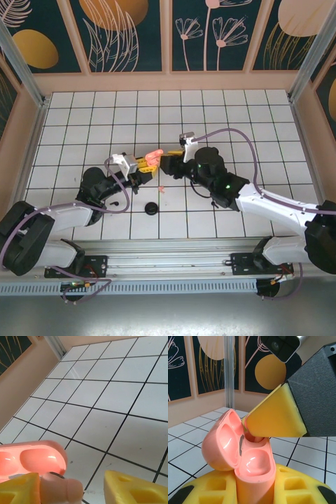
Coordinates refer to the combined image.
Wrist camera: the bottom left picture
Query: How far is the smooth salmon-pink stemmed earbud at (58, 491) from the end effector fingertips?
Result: 1.2 centimetres.
